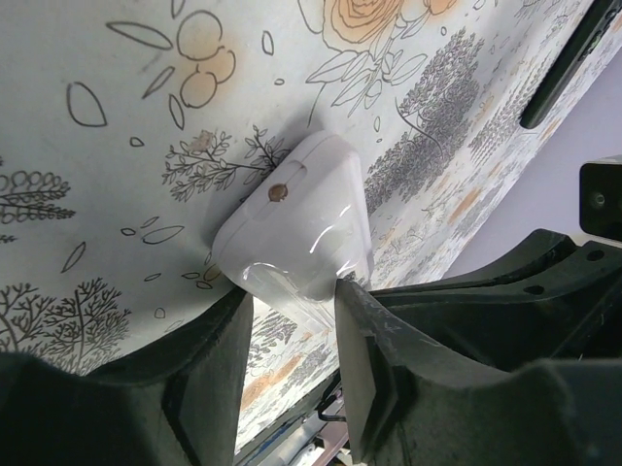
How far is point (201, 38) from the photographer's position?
7.1 cm

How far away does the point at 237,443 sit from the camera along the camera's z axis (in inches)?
12.81

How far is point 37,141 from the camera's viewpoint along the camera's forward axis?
6.0cm

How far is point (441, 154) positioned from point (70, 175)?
21.2 cm

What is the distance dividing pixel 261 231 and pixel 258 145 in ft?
0.075

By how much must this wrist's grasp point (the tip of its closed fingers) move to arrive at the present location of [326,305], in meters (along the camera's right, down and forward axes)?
(0.013, 0.006, 0.004)

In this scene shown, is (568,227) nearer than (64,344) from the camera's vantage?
No

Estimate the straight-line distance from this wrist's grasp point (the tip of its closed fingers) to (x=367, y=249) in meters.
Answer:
0.032

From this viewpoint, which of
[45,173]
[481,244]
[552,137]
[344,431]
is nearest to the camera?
[45,173]

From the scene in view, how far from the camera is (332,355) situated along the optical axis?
414mm

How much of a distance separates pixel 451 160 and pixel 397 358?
0.218m

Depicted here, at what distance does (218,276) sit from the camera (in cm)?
12.9

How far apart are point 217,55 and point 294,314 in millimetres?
94

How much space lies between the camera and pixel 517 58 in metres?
0.235

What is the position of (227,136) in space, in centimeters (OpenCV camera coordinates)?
(-1.9, -2.1, 9.3)

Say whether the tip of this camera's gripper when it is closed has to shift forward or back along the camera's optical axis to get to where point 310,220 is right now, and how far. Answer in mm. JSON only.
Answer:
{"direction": "back", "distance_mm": 32}

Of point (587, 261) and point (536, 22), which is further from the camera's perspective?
point (536, 22)

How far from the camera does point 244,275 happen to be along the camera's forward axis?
11.6 cm

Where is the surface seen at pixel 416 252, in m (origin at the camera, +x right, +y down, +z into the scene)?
(0.099, 0.019, 0.400)

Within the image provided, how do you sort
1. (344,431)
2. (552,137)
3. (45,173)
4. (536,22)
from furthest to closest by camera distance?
(344,431), (552,137), (536,22), (45,173)

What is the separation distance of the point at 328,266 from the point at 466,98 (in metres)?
0.130

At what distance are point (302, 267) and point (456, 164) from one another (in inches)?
7.86

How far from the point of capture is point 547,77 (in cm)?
33.0

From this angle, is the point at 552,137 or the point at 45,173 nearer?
the point at 45,173

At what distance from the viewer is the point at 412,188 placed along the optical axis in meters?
0.240

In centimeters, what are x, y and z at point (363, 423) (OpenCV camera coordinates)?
(1.0, 3.7, 8.0)

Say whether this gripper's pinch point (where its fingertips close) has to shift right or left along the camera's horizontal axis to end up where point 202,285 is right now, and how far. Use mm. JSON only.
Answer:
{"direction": "left", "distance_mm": 26}
